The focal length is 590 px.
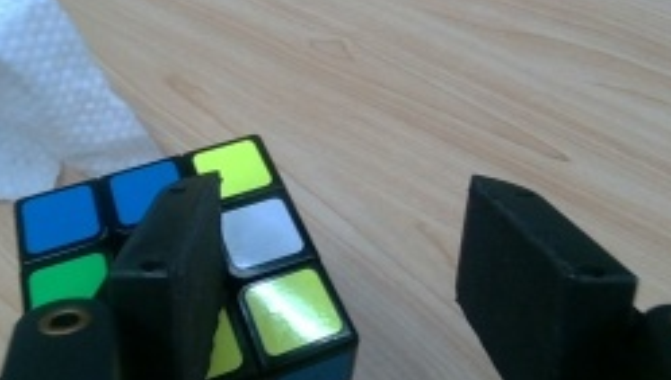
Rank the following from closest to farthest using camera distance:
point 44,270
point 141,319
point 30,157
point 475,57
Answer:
point 141,319
point 44,270
point 30,157
point 475,57

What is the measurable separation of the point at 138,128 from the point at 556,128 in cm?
14.9

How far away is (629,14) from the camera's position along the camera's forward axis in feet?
0.897

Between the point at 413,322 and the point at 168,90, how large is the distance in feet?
0.429

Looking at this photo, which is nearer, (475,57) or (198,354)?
(198,354)

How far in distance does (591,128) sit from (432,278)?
9.4cm

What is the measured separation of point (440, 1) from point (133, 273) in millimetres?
242

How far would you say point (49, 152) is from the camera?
0.596 feet

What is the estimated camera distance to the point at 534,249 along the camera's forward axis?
0.080 m

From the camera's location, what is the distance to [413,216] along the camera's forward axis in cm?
19.1

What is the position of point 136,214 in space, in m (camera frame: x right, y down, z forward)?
(-0.033, 0.004, 0.095)

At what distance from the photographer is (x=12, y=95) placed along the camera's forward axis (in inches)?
6.30

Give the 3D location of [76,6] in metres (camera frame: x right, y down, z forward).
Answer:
(-0.120, -0.085, 0.263)

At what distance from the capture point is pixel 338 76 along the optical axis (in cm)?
23.7

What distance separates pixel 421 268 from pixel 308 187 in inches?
1.83

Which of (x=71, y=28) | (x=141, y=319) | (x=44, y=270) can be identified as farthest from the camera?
(x=71, y=28)

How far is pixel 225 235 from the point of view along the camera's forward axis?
95 mm

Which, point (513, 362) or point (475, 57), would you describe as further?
point (475, 57)

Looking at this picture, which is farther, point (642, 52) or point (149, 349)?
point (642, 52)

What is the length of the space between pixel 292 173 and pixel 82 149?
0.227ft

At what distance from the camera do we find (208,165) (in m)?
0.105

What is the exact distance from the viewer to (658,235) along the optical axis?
0.191 m

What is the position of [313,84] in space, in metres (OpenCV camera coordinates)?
(-0.009, -0.042, 0.233)
